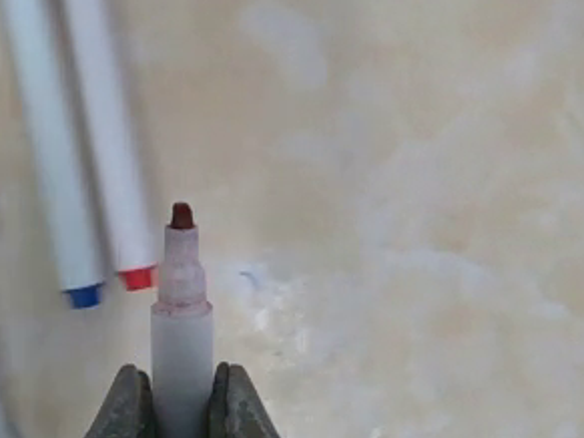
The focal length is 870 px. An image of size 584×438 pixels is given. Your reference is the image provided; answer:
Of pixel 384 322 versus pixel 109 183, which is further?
pixel 384 322

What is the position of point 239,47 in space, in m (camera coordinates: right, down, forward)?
(-0.013, -0.040, 0.208)

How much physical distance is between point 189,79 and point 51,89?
0.033 meters

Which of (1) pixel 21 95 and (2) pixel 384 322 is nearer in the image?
(1) pixel 21 95

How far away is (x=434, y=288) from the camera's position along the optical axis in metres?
0.221

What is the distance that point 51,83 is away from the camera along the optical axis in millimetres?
190

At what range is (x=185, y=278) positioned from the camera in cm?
12.6

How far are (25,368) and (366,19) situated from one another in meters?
0.117

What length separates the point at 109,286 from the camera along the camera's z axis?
0.200 m

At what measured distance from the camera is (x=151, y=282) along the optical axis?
199 millimetres

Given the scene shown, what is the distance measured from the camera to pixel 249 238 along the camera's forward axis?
20.9cm

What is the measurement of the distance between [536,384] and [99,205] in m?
0.121

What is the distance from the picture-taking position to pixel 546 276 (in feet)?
0.751

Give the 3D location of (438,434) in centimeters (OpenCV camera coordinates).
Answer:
(3.7, 5.5, 22.2)

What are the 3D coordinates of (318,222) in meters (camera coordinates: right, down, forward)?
(0.006, 0.001, 0.213)

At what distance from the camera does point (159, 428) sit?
0.108m

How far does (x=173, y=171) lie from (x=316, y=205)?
1.40 inches

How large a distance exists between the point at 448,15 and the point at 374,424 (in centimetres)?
10.3

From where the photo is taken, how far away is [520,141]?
227 mm

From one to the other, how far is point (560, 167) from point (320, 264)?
68 millimetres
